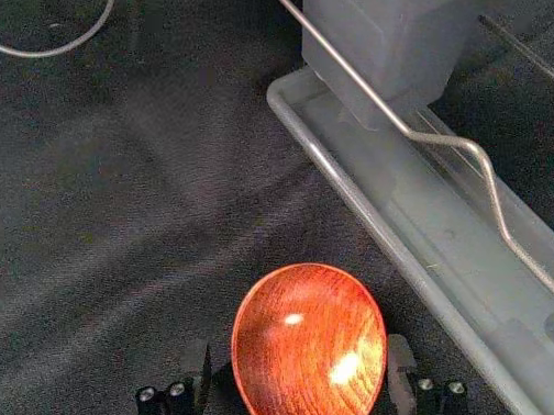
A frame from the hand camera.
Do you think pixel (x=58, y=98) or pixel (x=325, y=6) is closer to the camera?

pixel (x=325, y=6)

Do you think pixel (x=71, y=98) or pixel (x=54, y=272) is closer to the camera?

pixel (x=54, y=272)

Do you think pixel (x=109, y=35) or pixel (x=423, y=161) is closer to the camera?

pixel (x=423, y=161)

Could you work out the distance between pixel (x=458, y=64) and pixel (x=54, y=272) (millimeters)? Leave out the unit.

252

